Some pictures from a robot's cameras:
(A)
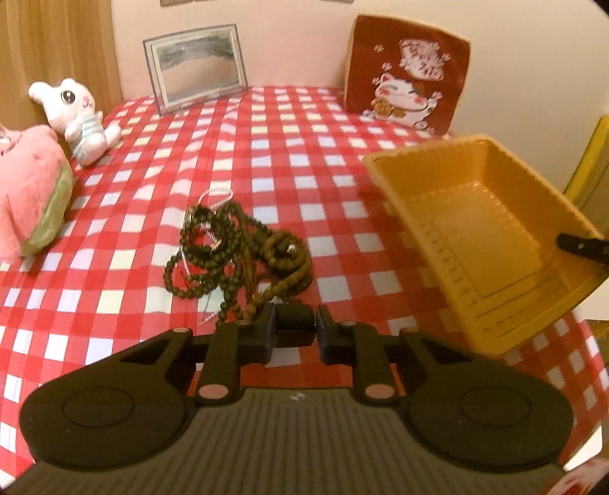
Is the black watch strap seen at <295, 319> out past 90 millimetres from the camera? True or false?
True.

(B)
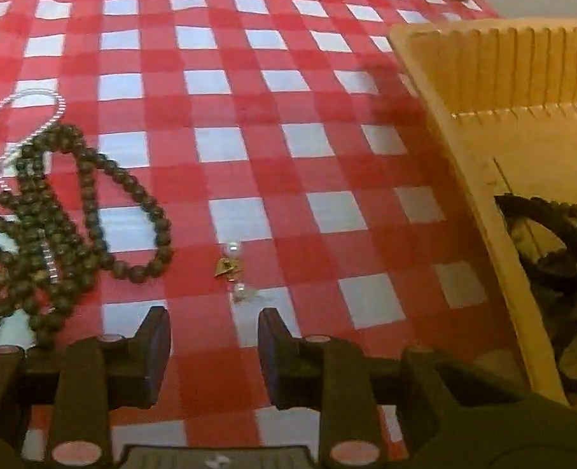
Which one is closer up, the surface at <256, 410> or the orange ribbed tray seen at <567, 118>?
The surface at <256, 410>.

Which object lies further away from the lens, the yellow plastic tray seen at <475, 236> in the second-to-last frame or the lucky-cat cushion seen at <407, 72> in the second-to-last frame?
The lucky-cat cushion.

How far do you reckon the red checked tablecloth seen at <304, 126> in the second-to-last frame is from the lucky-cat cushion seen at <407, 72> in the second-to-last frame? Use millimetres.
235 millimetres.

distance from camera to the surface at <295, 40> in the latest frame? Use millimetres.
342 millimetres.

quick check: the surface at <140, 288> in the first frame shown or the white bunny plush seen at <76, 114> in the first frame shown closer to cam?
The surface at <140, 288> in the first frame shown.

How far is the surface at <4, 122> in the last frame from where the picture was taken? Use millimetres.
235 millimetres.

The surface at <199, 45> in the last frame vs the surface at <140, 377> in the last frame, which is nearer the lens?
The surface at <140, 377> in the last frame.

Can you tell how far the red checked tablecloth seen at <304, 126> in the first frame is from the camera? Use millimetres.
484 millimetres.

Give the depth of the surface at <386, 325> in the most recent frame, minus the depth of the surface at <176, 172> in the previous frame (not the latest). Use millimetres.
-150 millimetres.

